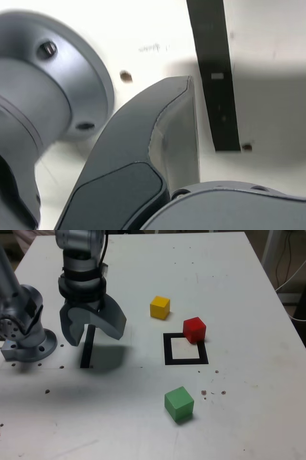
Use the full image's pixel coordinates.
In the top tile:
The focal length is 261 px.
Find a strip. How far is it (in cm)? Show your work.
Pixel: (212, 55)
Endpoints: (195, 48), (227, 42)
Apparent span = sqrt((227 - 195)**2 + (48 - 42)**2) = 33 px
Physical span ~ 2.0 cm
Distance = focal length * physical span / apparent span = 261 * 2.0 / 33 = 15.8 cm
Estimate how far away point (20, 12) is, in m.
0.159
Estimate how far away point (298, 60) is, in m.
0.152
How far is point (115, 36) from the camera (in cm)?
16.3
